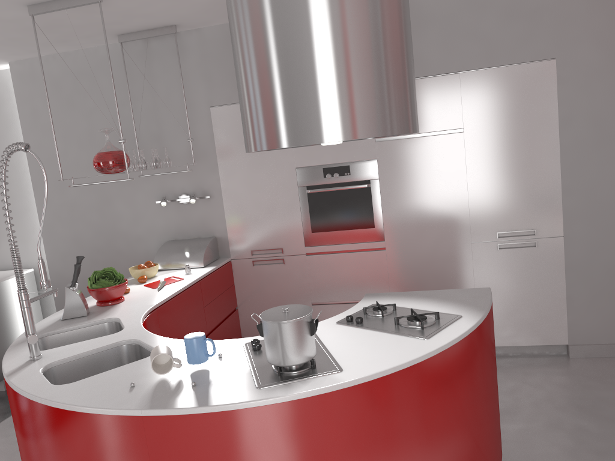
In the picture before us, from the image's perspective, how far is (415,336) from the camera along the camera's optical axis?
6.71ft

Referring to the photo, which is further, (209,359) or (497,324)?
(497,324)

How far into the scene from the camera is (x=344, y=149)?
3.82m

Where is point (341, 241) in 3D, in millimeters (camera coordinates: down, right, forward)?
(82, 251, 3938)

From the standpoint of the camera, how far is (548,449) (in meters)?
2.71

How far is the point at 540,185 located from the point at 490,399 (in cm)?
183

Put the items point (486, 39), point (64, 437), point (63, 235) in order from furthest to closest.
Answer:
1. point (63, 235)
2. point (486, 39)
3. point (64, 437)

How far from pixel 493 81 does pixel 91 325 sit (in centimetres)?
289

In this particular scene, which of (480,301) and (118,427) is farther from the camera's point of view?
(480,301)

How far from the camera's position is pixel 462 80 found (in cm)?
357

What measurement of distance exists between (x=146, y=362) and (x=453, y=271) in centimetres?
239

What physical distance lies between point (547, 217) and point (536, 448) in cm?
156

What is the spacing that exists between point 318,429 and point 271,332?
1.14ft

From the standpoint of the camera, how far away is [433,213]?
3759 mm

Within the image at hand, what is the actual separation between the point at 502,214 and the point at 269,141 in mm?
2415

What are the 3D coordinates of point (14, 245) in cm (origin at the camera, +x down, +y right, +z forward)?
(6, -122, 223)

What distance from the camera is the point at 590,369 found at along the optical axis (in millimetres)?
3512

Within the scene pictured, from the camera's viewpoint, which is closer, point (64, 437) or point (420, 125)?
point (64, 437)

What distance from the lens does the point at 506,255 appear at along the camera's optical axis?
370 centimetres

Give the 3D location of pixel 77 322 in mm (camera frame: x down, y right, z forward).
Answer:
(486, -1214, 2806)

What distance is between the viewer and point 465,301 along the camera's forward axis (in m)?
2.41

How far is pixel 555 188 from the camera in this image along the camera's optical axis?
3.56 meters

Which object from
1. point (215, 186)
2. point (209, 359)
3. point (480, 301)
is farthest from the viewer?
point (215, 186)
